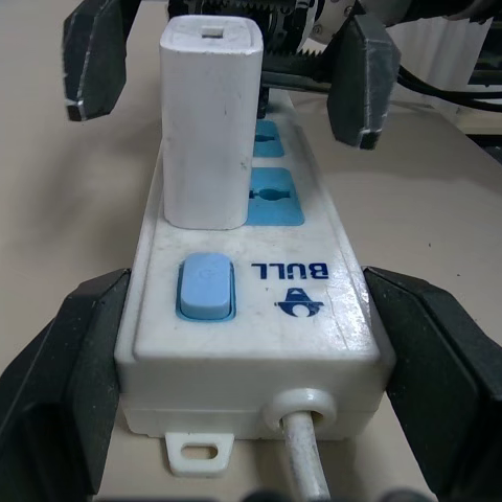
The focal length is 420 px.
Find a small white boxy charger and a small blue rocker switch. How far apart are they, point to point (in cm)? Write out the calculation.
Small white boxy charger: pixel (207, 126), depth ~ 9.2 cm
Small blue rocker switch: pixel (204, 287), depth ~ 9.0 cm
Gap in the image plane ~ 3.6 cm
Depth gap = 9.2 - 9.0 = 0.2 cm
Straight-line distance = sqrt(gap in the image plane**2 + depth gap**2) = sqrt(3.6**2 + 0.2**2) = 3.6 cm
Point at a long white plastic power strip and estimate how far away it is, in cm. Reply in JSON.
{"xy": [247, 314], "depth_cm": 8.9}
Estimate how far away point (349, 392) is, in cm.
8.7
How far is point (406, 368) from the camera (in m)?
0.078
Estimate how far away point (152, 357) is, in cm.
8.2
